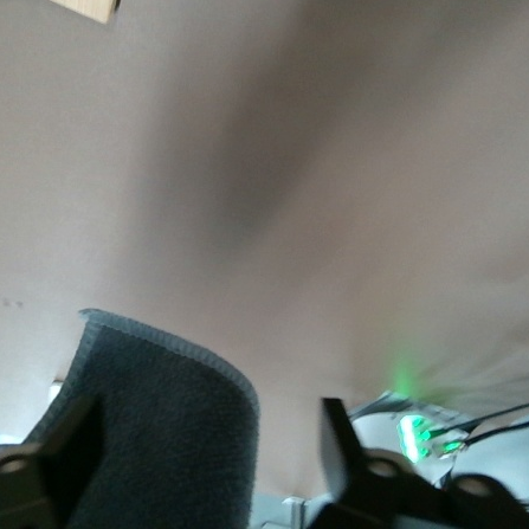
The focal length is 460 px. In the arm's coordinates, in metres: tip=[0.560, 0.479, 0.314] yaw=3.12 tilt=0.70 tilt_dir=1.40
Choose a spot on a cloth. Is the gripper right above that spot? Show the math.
Cloth: pixel (166, 434)
Spot straight below the gripper: (214, 413)
Gap right in the picture: about -0.014 m
Gap up in the picture: about 0.008 m, after correcting for the viewing angle (in raw pixels, the point is below the landing spot)
Picture right, in the arm's axes = (cos(yaw), sin(yaw)) = (cos(3.12), sin(3.12)) = (-1.000, 0.022)
Picture up, in the arm's axes = (-sin(yaw), cos(yaw)) = (-0.022, -1.000)
Move = gap right * picture right + gap up * picture up = -0.014 * (-1.000, 0.022) + 0.008 * (-0.022, -1.000) = (0.014, -0.008) m
Target = tip + move = (0.560, 0.479) + (0.014, -0.008) = (0.574, 0.471) m
Distance to move = sqrt(0.014^2 + (-0.008)^2) = 0.016 m
Lined up (within 0.02 m)? 0.016 < 0.02, so yes
